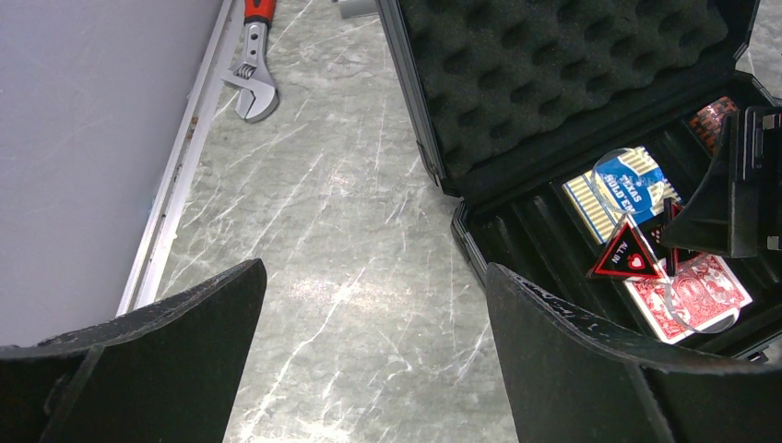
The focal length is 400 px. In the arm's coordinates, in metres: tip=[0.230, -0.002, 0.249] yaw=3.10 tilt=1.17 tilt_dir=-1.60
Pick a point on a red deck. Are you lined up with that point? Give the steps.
Red deck: pixel (692, 295)
Spot straight below the gripper: (386, 313)
Error right in the picture ~ 0.269 m
Error up in the picture ~ 0.015 m
Picture right, in the arm's axes = (cos(yaw), sin(yaw)) = (cos(3.10), sin(3.10)) = (-0.999, 0.042)
Picture up, in the arm's axes = (-sin(yaw), cos(yaw)) = (-0.042, -0.999)
Move = error right * picture right + error up * picture up = 0.269 * (-0.999, 0.042) + 0.015 * (-0.042, -0.999) = (-0.269, -0.004) m
New position = tip + move = (0.230, -0.002) + (-0.269, -0.004) = (-0.039, -0.006) m
Length of the move = sqrt((-0.269)**2 + (-0.004)**2) = 0.269 m
Lined up (within 0.02 m)? 0.269 >= 0.02, so no
